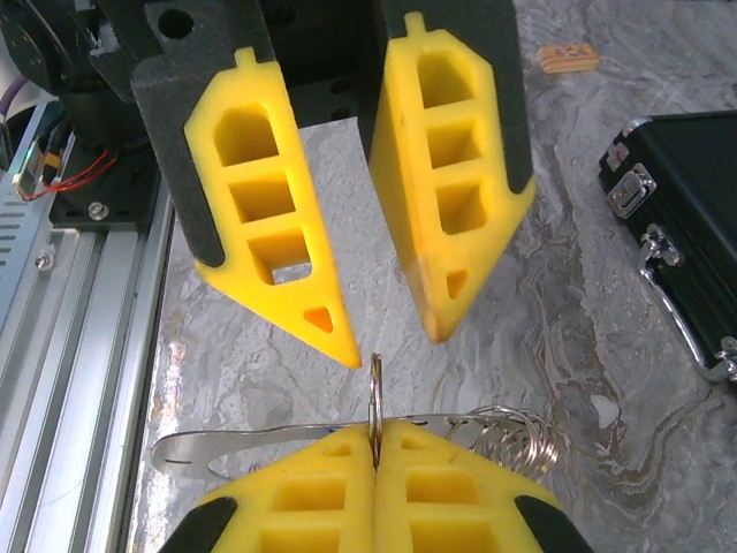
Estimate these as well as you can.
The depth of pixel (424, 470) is 7 centimetres.
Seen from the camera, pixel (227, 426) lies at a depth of 27 centimetres.
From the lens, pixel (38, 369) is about 28 centimetres away.
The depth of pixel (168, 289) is 31 centimetres.
